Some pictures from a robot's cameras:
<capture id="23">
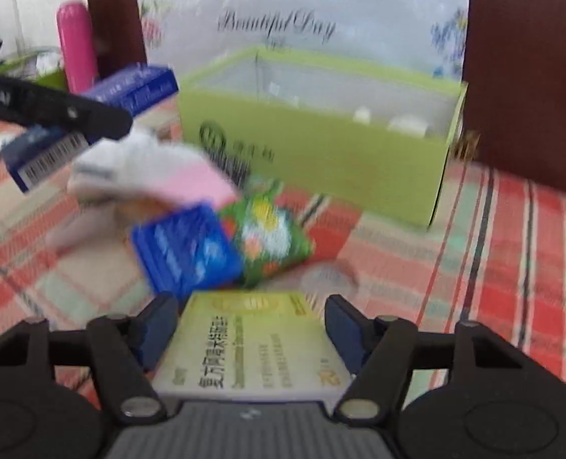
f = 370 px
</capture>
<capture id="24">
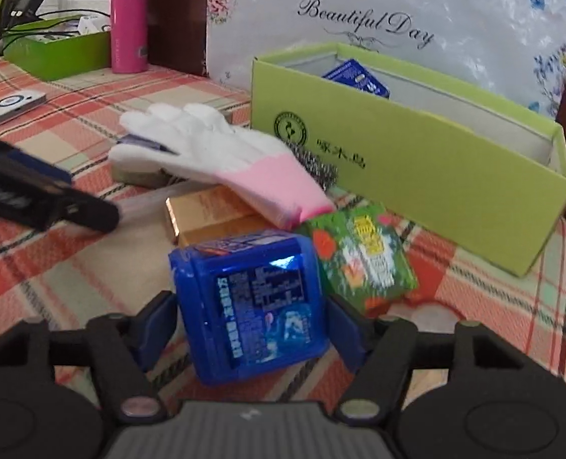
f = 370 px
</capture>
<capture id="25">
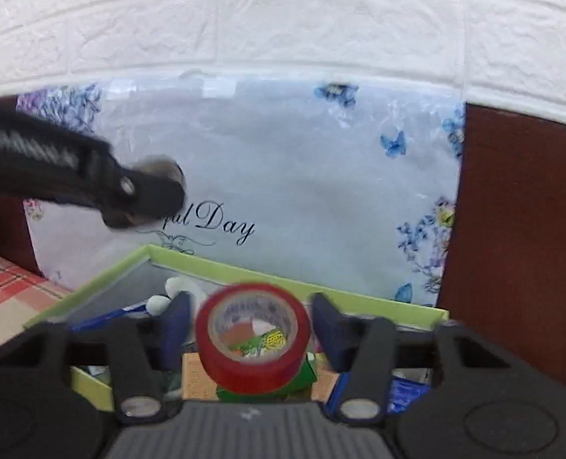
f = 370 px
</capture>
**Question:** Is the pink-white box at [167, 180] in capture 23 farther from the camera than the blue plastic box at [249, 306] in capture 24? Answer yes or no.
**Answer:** yes

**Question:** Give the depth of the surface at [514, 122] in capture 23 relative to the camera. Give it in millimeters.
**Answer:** 362

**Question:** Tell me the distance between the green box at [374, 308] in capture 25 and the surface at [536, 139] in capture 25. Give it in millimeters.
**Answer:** 179

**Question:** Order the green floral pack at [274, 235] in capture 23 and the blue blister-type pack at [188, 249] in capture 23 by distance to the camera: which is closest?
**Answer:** blue blister-type pack

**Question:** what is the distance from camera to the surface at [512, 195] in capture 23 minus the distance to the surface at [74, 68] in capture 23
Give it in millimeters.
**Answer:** -211

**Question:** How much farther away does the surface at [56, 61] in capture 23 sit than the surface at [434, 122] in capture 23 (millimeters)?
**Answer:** 223

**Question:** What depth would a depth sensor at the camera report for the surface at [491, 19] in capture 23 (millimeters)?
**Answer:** 310

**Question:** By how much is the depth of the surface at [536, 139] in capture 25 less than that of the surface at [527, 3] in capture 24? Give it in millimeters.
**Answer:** 50

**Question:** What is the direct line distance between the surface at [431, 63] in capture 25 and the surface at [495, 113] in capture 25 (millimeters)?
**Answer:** 61

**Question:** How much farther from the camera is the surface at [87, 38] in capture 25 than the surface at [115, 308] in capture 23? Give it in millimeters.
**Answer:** 71

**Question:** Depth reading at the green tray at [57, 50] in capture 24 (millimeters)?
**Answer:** 472

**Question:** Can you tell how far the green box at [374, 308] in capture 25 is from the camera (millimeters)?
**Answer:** 284

